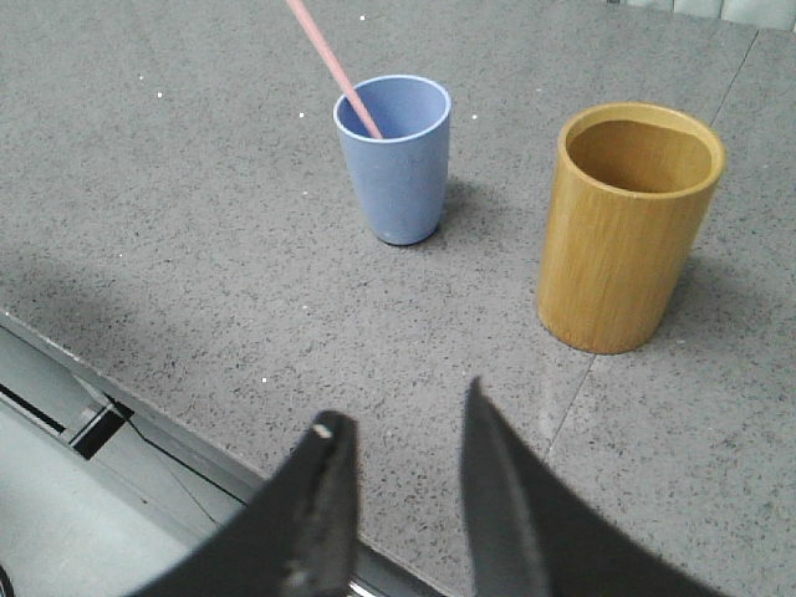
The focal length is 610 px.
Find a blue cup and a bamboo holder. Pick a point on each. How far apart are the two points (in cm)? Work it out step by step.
Blue cup: pixel (399, 171), depth ≈ 40.2 cm
Bamboo holder: pixel (639, 168), depth ≈ 36.5 cm
Gap in the image plane ≈ 14.2 cm
Depth gap = 40.2 − 36.5 = 3.7 cm
Distance = √(gap in the image plane² + depth gap²) = √(14.2² + 3.7²) = 14.7 cm
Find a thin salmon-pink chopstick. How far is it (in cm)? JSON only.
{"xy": [357, 105], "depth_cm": 42.0}
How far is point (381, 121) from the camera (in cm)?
45.1
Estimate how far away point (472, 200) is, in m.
0.50
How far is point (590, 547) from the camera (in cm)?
6.9
